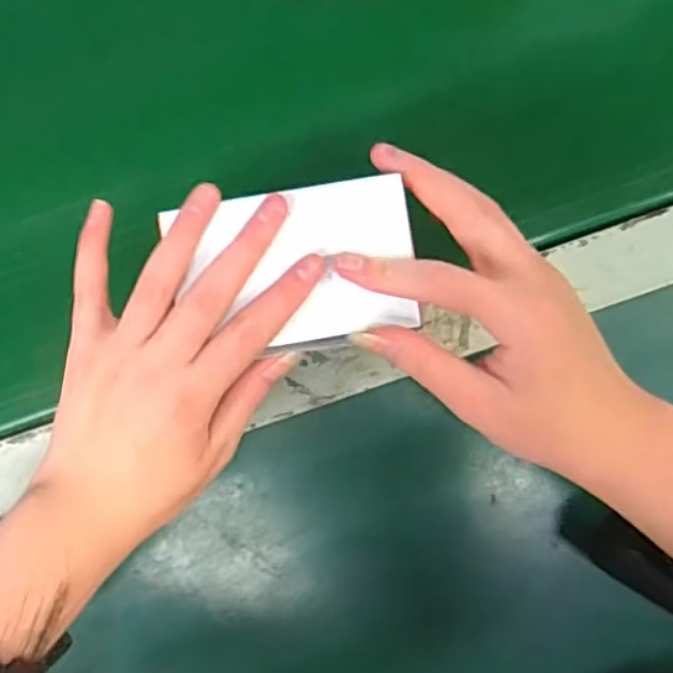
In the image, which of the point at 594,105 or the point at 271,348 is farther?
the point at 594,105

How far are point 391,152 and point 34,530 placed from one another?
8.15 inches

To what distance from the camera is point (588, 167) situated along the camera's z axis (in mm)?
378

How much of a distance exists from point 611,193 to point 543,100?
6.1 cm

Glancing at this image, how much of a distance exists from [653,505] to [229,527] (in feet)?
0.67

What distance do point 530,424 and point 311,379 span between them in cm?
12.9

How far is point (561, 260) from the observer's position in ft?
1.23

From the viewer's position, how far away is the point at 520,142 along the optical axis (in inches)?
14.75

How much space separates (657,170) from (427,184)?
174 mm

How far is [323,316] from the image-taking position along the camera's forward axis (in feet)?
0.91

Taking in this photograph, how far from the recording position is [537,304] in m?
0.27

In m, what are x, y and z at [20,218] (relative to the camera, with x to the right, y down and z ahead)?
(-0.186, -0.070, 0.387)

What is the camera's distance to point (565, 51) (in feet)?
1.26

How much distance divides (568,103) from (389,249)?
174 mm

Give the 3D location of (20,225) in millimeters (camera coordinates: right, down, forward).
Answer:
(-186, -66, 387)

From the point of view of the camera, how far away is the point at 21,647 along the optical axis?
25.0 cm

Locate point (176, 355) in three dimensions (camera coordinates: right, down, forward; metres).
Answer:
(-0.063, 0.007, 0.263)

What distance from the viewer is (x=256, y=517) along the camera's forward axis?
1.224 ft

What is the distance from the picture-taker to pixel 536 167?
14.76 inches
